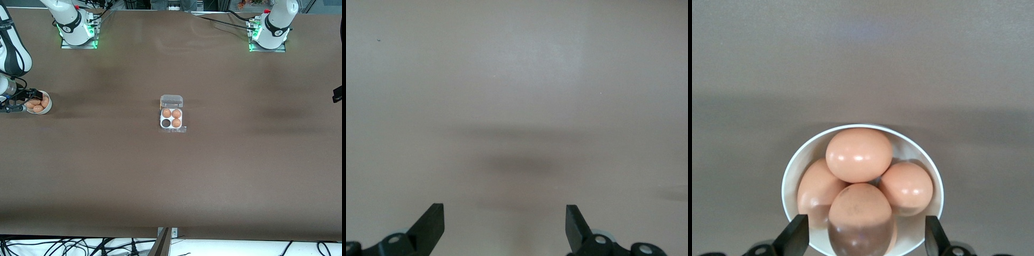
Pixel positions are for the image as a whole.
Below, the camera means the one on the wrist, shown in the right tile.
tool-frame up/down offset to the bowl at (796, 168):
3.6 cm up.
the bowl at (796, 168) sideways distance from gripper:
5.6 cm to the left.
the bowl at (796, 168) depth value:
17.5 cm.
